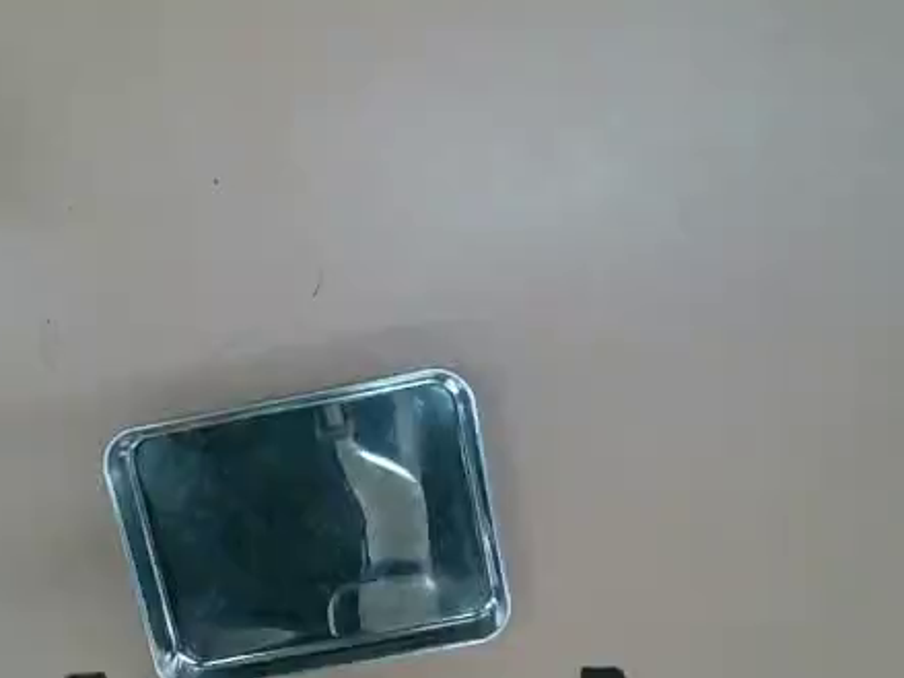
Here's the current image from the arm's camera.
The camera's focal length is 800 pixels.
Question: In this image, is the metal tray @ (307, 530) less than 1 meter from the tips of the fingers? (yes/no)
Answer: yes

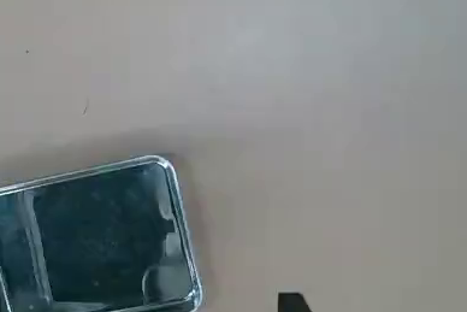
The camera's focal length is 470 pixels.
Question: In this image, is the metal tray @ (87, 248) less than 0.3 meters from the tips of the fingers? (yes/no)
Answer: no

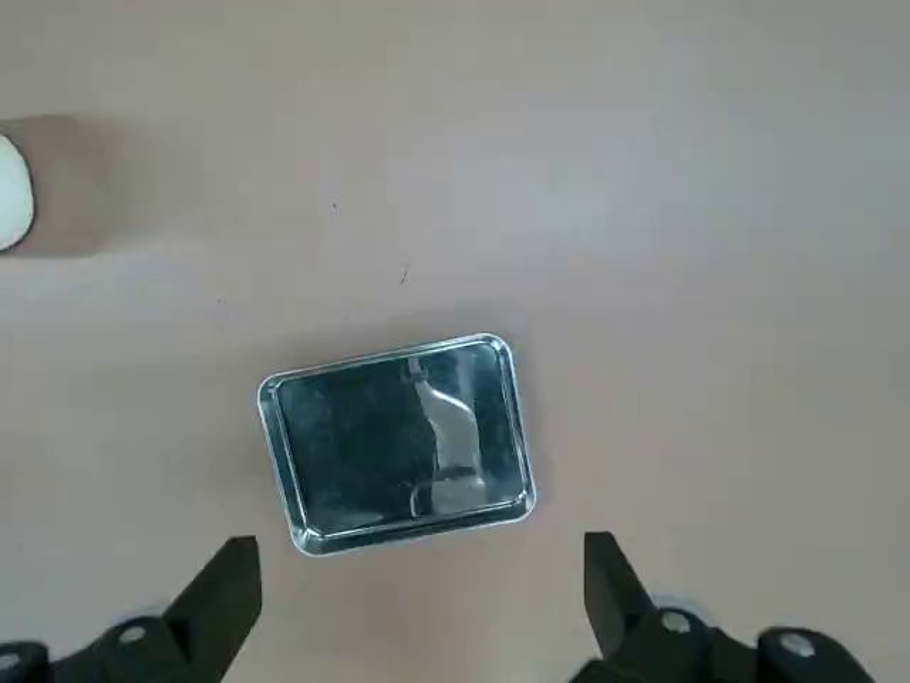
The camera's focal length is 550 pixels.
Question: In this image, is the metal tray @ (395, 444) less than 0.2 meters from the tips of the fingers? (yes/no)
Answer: no

